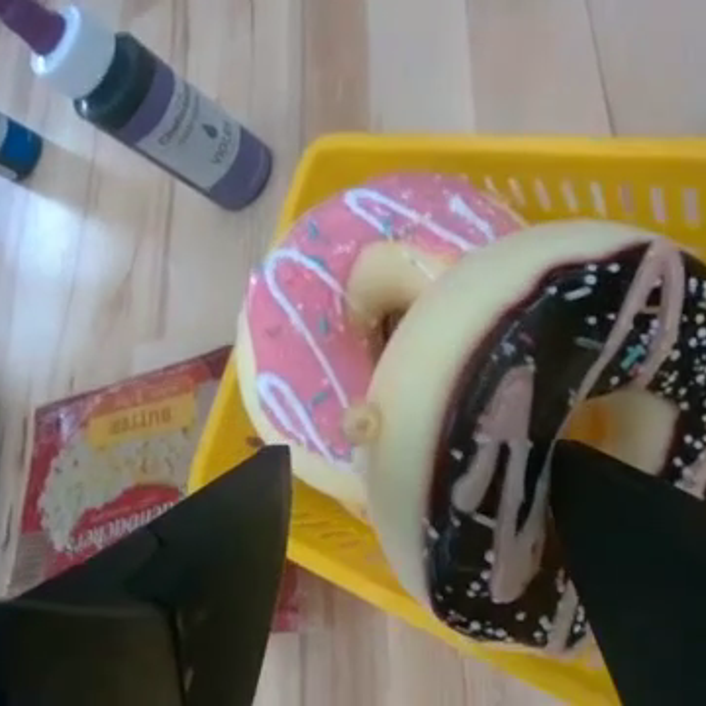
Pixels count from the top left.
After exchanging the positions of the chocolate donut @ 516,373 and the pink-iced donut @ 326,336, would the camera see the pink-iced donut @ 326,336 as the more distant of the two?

no

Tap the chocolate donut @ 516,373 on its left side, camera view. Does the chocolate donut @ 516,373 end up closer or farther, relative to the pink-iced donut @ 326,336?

farther

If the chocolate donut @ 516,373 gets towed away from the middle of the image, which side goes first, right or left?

right

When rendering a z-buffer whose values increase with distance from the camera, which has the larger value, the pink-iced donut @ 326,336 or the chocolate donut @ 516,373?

the pink-iced donut

